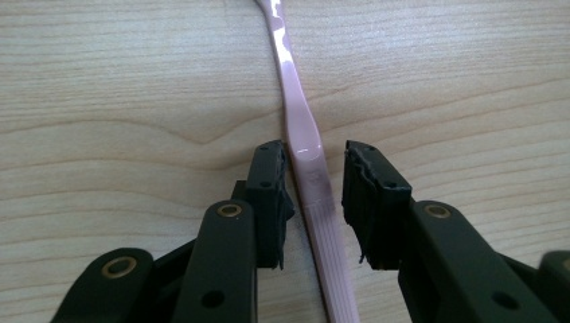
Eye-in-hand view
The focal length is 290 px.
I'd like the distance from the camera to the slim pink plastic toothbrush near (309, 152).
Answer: 10.2 cm
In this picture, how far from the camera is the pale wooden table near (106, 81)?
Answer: 10.0 cm
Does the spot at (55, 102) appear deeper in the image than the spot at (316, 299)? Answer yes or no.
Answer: no
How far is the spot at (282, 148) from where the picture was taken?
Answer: 10.2 cm
